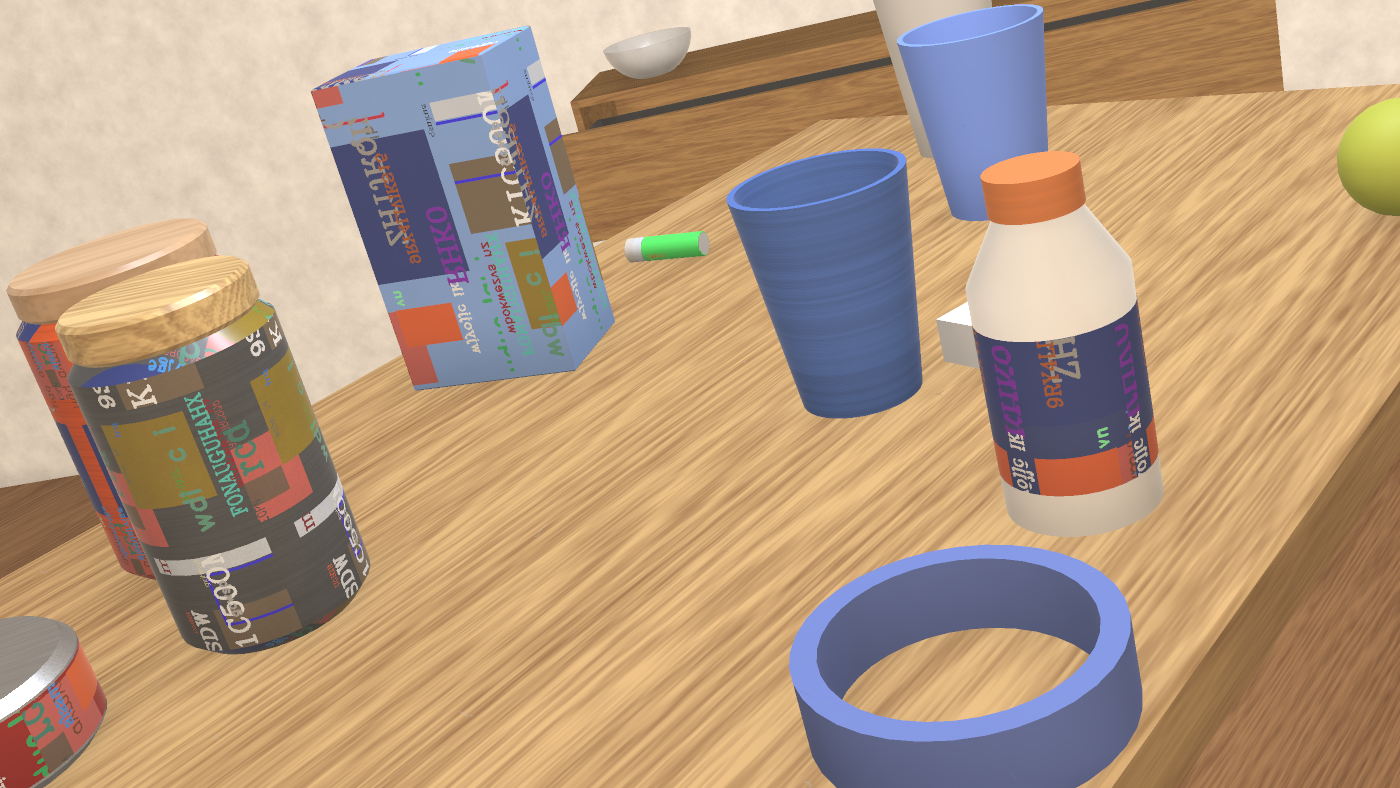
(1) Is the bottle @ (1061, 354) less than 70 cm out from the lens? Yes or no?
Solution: yes
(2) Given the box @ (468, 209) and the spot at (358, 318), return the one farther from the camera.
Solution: the spot at (358, 318)
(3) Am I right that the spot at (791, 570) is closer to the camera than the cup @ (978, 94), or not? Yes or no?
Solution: yes
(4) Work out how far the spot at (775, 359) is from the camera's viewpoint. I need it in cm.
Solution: 67.2 cm
